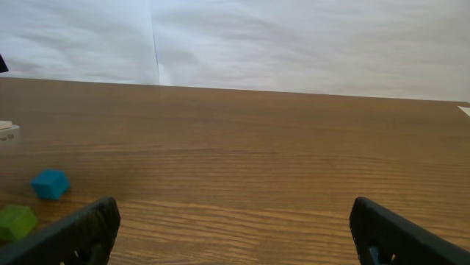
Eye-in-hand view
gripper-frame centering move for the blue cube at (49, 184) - left by 9.3 inches and down by 4.9 inches
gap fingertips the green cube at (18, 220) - 11.2 inches
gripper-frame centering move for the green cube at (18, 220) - left by 9.1 inches and down by 5.0 inches
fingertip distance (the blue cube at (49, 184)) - 12.2 inches
